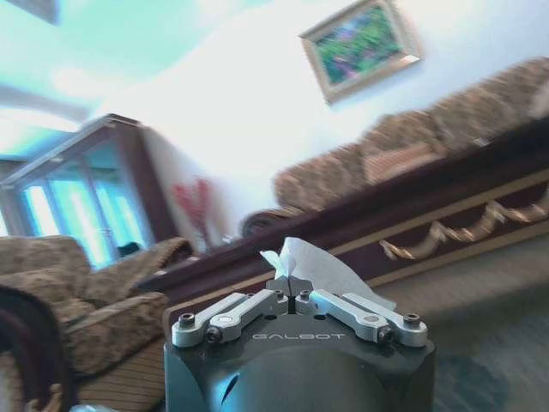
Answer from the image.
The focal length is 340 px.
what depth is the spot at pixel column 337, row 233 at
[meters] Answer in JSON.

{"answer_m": 0.754}

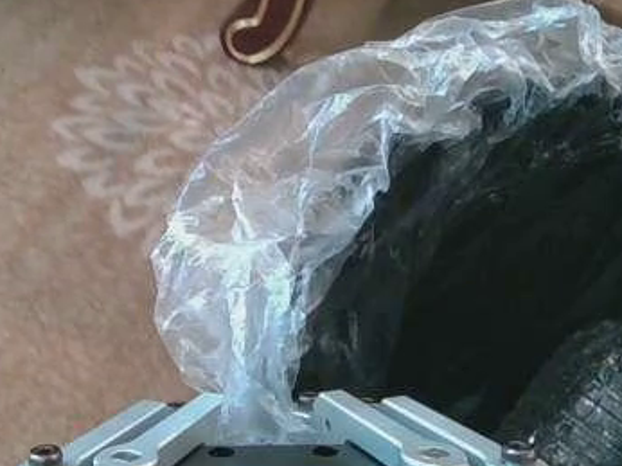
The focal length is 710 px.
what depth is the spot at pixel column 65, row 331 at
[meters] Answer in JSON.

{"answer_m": 0.556}

